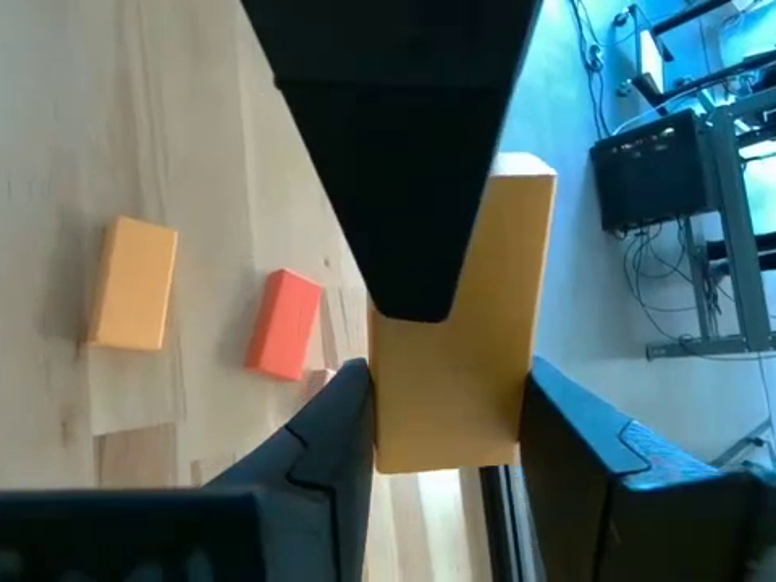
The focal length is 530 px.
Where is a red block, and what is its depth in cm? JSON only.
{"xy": [275, 358], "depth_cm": 29.4}
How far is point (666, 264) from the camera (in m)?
3.105
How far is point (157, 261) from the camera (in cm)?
25.7
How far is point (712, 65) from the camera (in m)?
3.432
